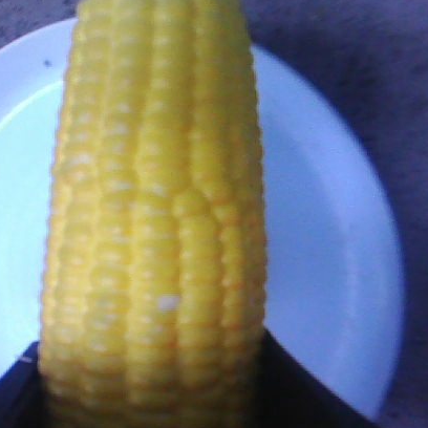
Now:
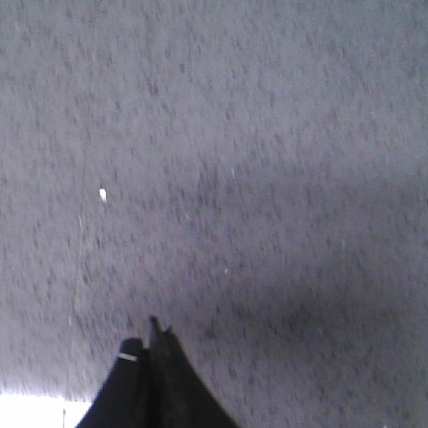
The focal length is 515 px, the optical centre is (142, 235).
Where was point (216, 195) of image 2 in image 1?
out of view
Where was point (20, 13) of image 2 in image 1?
out of view
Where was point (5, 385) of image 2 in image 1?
out of view
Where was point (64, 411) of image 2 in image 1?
out of view
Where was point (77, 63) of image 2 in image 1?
out of view
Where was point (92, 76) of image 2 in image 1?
out of view
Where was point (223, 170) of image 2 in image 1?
out of view
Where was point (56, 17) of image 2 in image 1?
out of view
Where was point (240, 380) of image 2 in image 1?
out of view
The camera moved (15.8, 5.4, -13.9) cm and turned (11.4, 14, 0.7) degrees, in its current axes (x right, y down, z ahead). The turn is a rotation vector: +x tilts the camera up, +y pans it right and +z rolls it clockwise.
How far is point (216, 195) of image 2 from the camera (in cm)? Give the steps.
Same point in image 1: out of view, so can't triangulate
Depth ≈ 33.0 cm
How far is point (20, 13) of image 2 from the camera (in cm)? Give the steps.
Same point in image 1: out of view, so can't triangulate
Depth ≈ 35.5 cm
